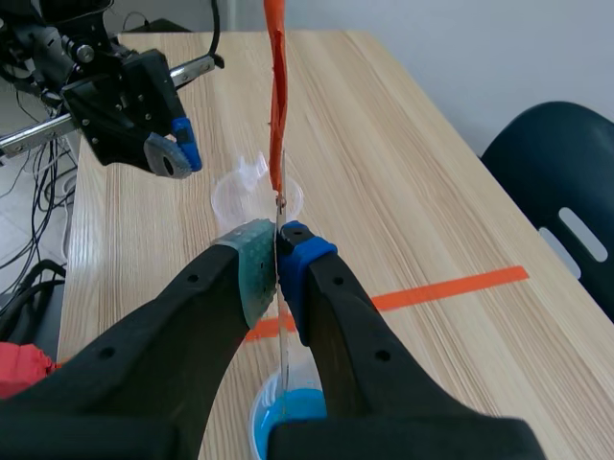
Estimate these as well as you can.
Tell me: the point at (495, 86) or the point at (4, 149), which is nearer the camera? The point at (4, 149).
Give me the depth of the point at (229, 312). Around 9.7 centimeters.
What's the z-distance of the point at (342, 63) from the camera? Around 77.4 centimeters.
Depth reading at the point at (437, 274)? Around 46.9 centimeters.
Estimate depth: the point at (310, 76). Around 72.8 centimeters.
